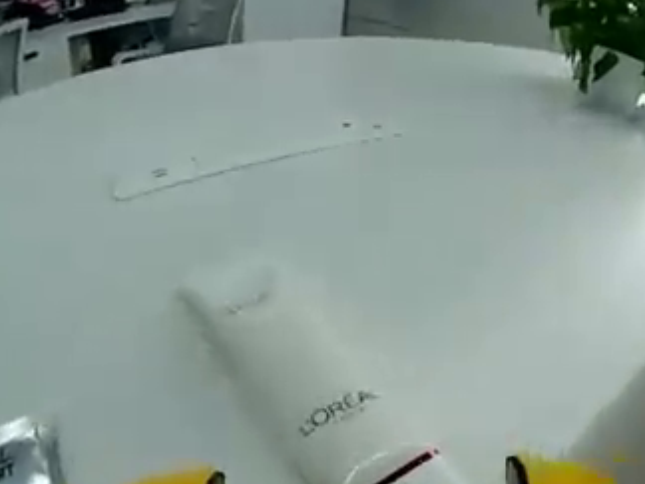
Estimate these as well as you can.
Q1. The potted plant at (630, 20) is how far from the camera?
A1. roughly 0.530m

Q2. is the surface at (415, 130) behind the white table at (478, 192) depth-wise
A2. yes

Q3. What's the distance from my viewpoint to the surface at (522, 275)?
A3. roughly 0.245m

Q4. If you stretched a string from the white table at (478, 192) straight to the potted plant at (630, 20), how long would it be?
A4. roughly 0.592m

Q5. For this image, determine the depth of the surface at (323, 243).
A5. roughly 0.264m

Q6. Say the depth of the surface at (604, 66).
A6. roughly 0.608m

